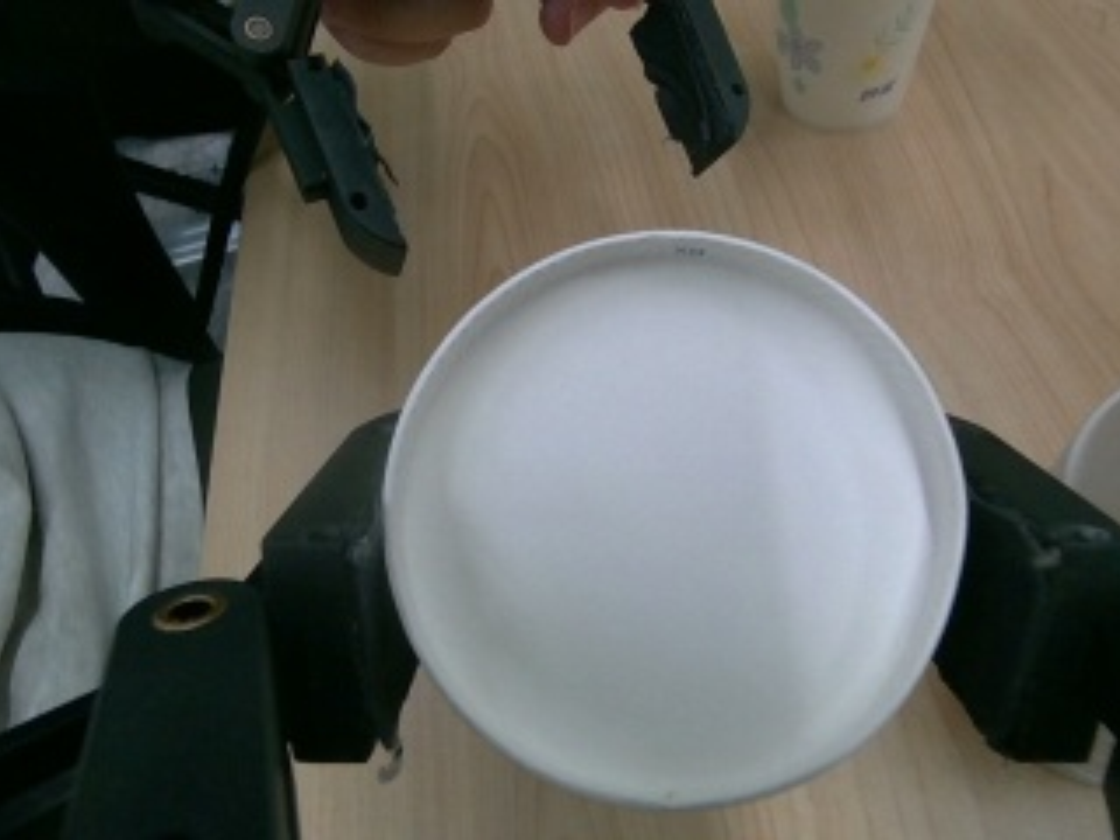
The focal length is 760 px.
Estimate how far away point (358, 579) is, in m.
0.070
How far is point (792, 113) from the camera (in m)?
0.337
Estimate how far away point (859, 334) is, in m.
0.080
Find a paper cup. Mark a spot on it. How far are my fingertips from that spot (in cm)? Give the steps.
Where the fingertips would meet: pixel (660, 477), depth ≈ 11.2 cm
Paper cup: pixel (677, 509), depth ≈ 7.9 cm
Ahead = object depth − fingertip depth = 7.9 − 11.2 = -3.3 cm
Right of the fingertips ≈ -0.1 cm
Down from the fingertips ≈ 0.1 cm
Distance = √(ahead² + right² + down²) = √((-3.3)² + (-0.1)² + 0.1²) = 3.3 cm
